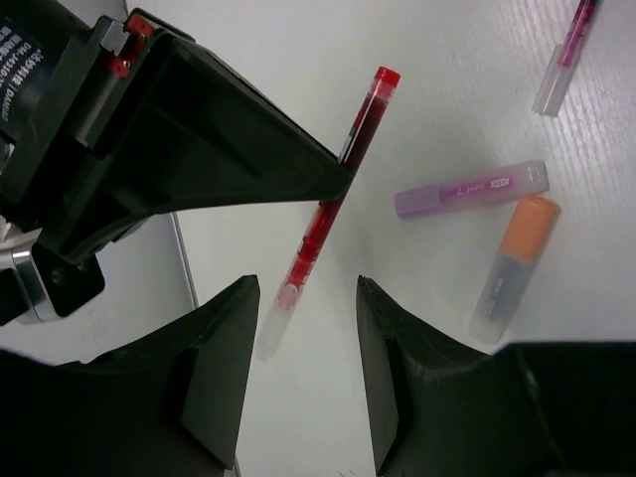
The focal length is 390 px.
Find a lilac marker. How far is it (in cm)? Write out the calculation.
Pixel: (471, 190)
Edge pixels: (395, 211), (547, 174)
Apparent span = √((547 - 395)² + (211 - 174)²) = 156 px
Real span ≈ 11.7 cm
Distance = focal length × real span / apparent span = 390 × 11.7 / 156 = 29.2 cm
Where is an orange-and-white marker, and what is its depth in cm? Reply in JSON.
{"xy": [512, 266], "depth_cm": 28.0}
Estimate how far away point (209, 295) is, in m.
0.58
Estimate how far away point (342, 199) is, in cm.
16.3
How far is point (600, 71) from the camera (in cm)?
24.3
